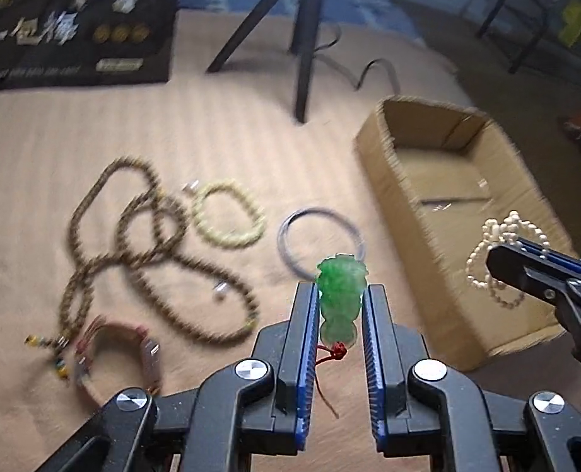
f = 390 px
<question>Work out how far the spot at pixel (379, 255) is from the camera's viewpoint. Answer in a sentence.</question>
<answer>The spot at pixel (379, 255) has a depth from the camera of 33.6 cm.</answer>
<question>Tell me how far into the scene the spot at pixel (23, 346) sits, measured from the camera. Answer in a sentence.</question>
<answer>The range from the camera to the spot at pixel (23, 346) is 21.3 cm.</answer>
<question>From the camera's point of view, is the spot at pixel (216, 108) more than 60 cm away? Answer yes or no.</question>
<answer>No.</answer>
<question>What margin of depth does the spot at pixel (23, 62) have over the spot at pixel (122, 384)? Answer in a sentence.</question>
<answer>The spot at pixel (23, 62) is more remote from the camera than the spot at pixel (122, 384) by 7.9 cm.</answer>
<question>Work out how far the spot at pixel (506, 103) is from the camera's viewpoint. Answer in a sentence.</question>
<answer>Measured from the camera, the spot at pixel (506, 103) is 134.6 cm away.</answer>
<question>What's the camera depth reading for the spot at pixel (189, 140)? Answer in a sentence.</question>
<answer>The picture puts the spot at pixel (189, 140) at a depth of 34.8 cm.</answer>
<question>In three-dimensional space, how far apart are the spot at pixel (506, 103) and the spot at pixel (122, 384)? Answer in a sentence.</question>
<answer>The distance of the spot at pixel (506, 103) from the spot at pixel (122, 384) is about 162.3 cm.</answer>
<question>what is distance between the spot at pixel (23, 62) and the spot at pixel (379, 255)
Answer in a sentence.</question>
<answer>From the spot at pixel (23, 62) to the spot at pixel (379, 255) it is 40.8 cm.</answer>
